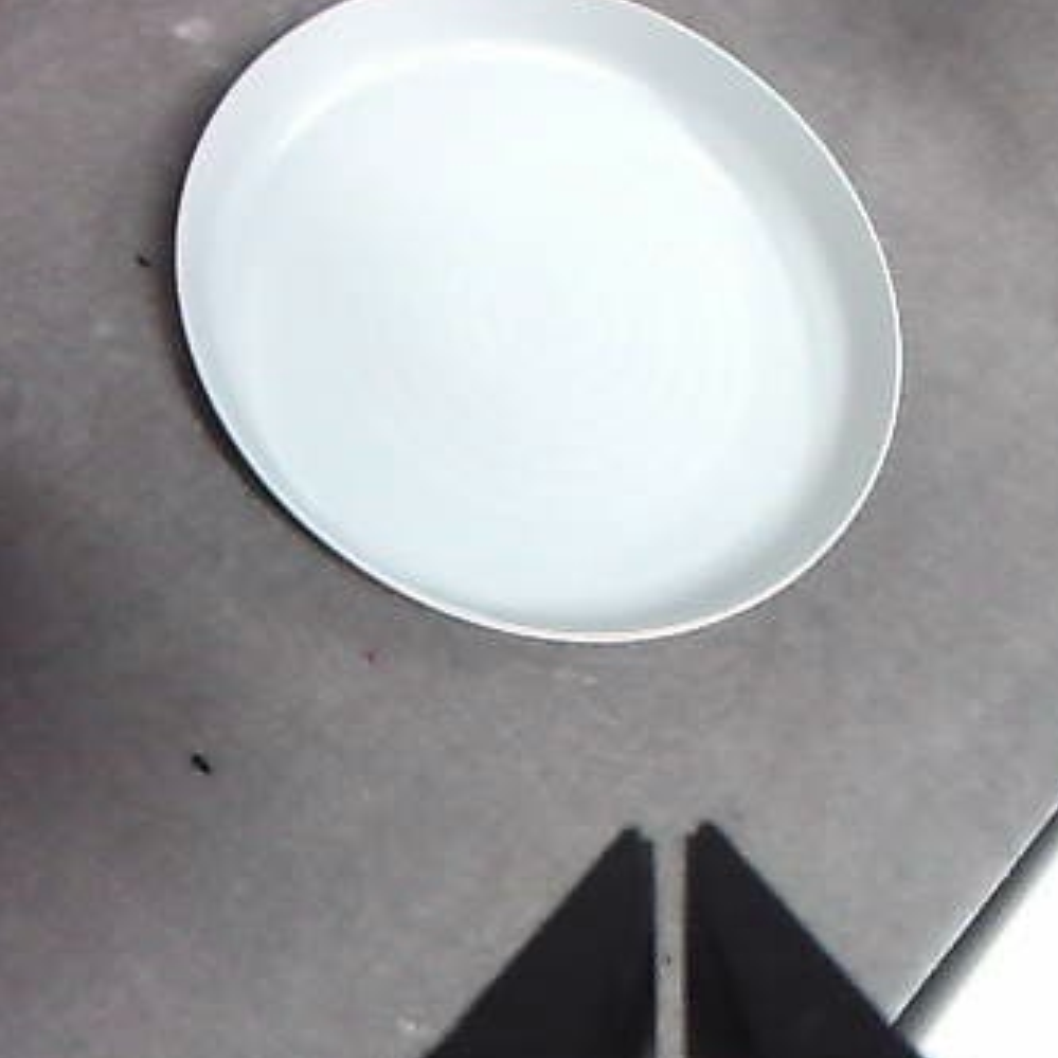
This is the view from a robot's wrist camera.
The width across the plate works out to 19 cm.
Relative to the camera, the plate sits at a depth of 37 cm.
